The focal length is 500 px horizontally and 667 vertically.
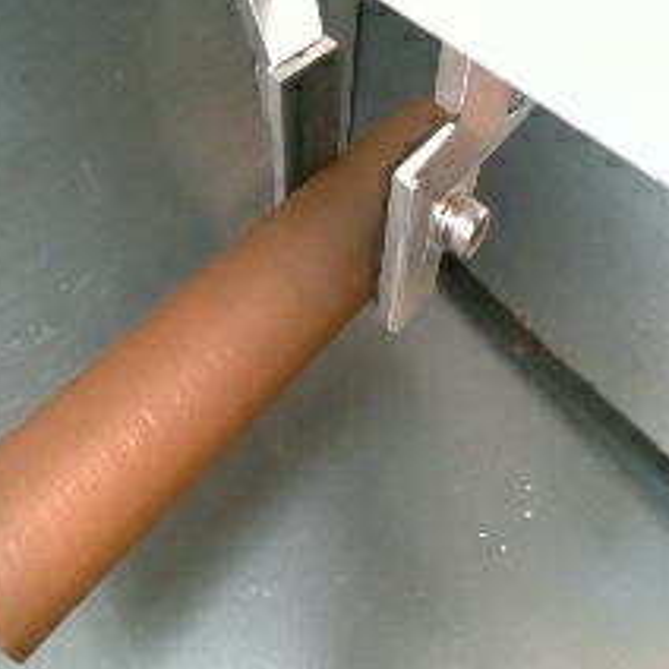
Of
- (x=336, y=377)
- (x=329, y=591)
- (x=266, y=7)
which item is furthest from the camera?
(x=336, y=377)

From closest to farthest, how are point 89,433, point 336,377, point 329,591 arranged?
point 89,433
point 329,591
point 336,377

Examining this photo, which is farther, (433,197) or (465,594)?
(465,594)

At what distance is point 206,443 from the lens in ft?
0.38

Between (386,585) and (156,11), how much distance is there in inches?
6.87

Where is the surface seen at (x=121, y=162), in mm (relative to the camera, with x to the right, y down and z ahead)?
(-79, -48, 181)

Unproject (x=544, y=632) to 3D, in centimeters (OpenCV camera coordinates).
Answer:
(6.4, 6.9, 15.1)

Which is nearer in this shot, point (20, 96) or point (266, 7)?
point (266, 7)

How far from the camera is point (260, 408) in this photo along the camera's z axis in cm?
12.6

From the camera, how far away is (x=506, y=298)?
0.633 feet

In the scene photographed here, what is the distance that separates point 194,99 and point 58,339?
85 millimetres

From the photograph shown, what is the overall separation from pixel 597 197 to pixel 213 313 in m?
0.14

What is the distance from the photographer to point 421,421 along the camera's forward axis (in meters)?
0.18

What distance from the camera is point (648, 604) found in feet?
0.51

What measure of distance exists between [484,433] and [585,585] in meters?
0.05

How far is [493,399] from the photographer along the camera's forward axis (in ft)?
0.61

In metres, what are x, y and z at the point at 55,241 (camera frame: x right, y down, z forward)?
(-0.099, -0.025, 0.171)

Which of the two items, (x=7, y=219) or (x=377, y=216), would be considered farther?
(x=7, y=219)

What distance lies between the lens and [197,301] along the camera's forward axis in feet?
0.40

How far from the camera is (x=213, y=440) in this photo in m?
0.12

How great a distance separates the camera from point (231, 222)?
0.669ft

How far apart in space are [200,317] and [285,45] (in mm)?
61
